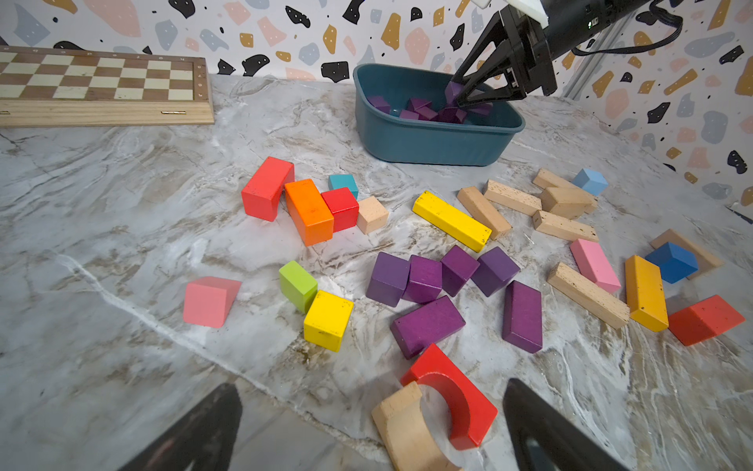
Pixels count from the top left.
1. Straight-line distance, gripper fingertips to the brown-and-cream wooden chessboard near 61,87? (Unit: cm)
The brown-and-cream wooden chessboard near 61,87 is 44.1 centimeters away.
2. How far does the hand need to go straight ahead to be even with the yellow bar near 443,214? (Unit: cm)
About 22.4 centimeters, forward only.
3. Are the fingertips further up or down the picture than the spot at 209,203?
In the picture, the fingertips appear further down.
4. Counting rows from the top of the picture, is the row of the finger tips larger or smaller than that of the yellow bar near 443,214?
The row number is larger for the finger tips.
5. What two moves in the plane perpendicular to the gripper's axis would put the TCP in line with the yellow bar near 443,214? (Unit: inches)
It's 3.2 inches right and 0.8 inches down.
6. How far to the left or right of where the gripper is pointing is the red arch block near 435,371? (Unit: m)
0.043 meters right, more or less.
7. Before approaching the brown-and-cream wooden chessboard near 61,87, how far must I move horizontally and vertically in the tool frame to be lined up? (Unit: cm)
Move 33.7 centimeters left and 10.2 centimeters up.
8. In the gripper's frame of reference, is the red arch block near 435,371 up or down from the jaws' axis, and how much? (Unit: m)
It's 0.067 meters down.
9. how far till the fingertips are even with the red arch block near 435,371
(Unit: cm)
Something like 6.3 centimeters.
